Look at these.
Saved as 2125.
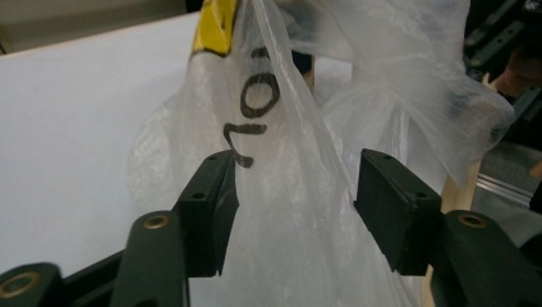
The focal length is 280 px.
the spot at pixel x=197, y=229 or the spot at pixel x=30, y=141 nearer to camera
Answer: The nearer one is the spot at pixel x=197, y=229.
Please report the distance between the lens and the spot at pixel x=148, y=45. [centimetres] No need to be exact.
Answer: Maybe 41 cm.
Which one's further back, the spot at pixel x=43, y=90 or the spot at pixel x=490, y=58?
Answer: Farther: the spot at pixel x=43, y=90
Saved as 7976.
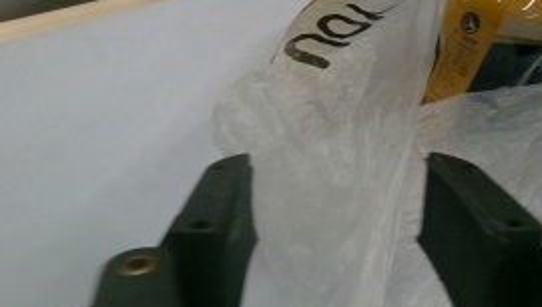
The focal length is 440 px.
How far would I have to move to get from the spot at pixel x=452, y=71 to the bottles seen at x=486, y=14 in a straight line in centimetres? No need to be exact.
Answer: 3 cm
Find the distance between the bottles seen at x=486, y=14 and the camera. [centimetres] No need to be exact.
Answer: Roughly 20 cm.
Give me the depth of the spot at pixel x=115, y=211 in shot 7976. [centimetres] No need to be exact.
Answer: I'd estimate 25 cm.
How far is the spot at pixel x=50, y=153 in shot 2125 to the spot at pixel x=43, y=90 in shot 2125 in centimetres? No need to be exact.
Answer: About 12 cm.
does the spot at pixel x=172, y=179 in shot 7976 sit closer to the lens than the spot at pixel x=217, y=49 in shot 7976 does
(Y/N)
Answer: Y
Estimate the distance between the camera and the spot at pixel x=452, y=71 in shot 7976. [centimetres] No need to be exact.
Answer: I'd estimate 23 cm.
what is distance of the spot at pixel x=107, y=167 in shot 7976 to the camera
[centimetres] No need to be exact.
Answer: Roughly 27 cm.
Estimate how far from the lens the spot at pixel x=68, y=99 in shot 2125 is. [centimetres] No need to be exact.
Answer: Maybe 29 cm.
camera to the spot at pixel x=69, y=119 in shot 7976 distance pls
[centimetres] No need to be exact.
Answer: Roughly 30 cm.
